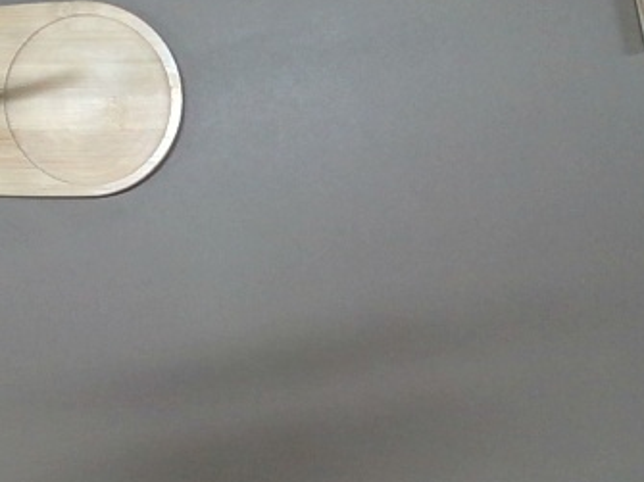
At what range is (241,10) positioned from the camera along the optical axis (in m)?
0.530

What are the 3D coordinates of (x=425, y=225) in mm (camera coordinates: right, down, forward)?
(73, -10, 550)

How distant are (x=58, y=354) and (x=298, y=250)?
194 millimetres

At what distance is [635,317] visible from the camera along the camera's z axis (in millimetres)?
567

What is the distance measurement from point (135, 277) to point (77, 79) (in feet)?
0.479

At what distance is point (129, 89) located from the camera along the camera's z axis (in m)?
0.517

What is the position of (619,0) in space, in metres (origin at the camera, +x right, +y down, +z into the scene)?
(0.204, -0.165, 0.551)

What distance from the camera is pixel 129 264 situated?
21.01 inches

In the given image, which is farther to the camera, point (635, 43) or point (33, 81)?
point (635, 43)

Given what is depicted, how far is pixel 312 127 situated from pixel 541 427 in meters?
0.279

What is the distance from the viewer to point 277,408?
54.9cm

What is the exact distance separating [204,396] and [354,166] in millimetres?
201

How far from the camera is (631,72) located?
0.556m

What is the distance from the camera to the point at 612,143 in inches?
21.95

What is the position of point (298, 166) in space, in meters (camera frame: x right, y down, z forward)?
(-0.018, -0.053, 0.540)

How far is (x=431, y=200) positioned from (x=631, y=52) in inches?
6.74

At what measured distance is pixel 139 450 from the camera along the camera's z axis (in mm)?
543

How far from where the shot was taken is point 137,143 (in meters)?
0.520

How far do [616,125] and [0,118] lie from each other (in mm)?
436
